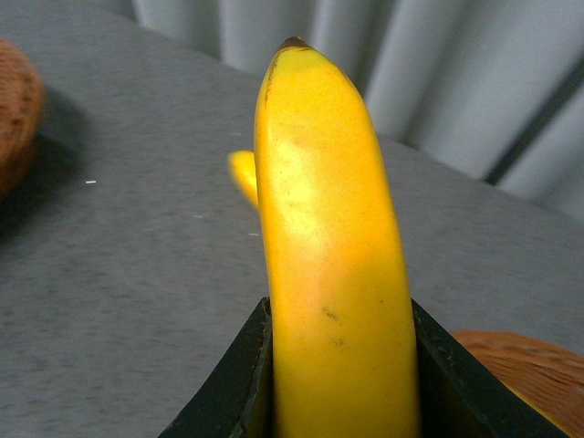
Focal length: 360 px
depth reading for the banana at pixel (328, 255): 7.3 cm
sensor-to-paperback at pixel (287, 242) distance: paperback not found
